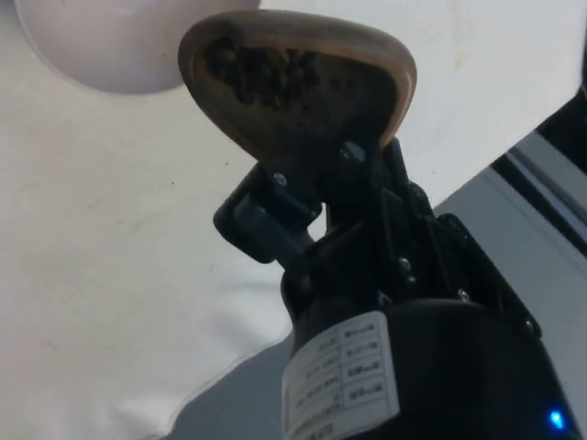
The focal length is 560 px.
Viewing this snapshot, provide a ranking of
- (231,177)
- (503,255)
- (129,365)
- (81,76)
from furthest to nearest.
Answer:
(503,255)
(129,365)
(231,177)
(81,76)

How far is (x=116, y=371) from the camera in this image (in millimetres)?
613

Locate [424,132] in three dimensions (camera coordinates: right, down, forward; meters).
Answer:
(0.137, -0.104, 0.597)

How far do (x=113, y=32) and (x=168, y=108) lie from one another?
0.087m

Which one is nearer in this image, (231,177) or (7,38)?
(7,38)

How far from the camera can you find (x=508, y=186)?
44.23 inches

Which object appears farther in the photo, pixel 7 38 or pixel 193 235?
pixel 193 235

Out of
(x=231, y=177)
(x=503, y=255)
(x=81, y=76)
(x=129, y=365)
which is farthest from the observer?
(x=503, y=255)

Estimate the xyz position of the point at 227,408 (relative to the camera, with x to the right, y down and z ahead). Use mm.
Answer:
(-111, 293, 919)

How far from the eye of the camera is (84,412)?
0.643 m

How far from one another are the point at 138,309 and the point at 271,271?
0.161 metres

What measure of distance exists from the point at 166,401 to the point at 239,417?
0.237m

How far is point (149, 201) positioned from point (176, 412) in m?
0.450

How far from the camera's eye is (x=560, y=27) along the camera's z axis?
591mm

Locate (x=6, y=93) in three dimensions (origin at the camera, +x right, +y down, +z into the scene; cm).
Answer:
(-16.0, -7.6, 31.2)

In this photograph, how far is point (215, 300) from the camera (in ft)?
2.023

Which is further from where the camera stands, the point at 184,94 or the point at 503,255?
the point at 503,255

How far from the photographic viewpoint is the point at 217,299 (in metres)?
0.618

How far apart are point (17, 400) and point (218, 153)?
0.324 metres

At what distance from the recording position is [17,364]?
1.650 ft

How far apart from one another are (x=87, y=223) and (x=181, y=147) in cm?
9.1

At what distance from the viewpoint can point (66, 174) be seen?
377mm

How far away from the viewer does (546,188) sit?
1.115 metres
